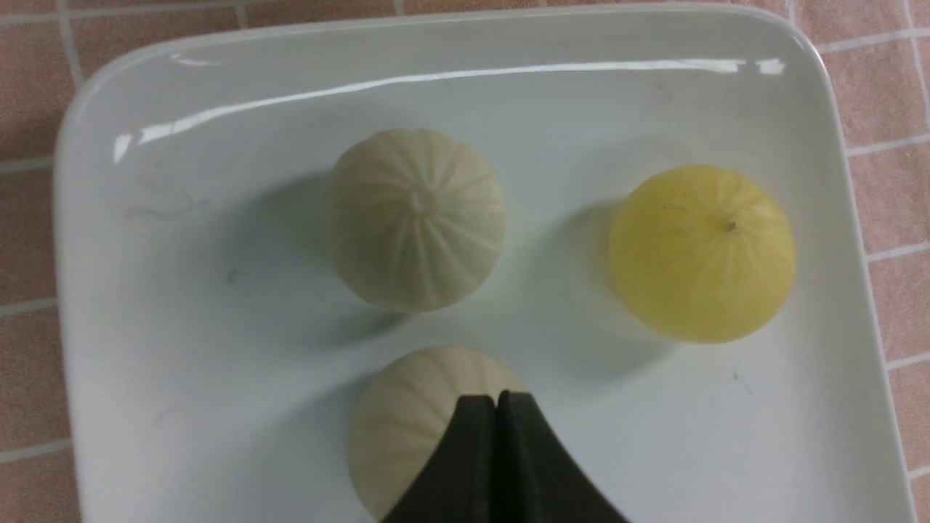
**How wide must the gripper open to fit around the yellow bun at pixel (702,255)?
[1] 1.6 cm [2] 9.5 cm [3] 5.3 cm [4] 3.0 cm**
[3] 5.3 cm

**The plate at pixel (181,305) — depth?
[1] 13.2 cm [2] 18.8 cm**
[2] 18.8 cm

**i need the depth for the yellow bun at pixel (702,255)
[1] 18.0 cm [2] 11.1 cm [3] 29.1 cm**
[1] 18.0 cm

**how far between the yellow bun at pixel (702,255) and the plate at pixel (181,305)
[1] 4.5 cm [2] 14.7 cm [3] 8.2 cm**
[2] 14.7 cm

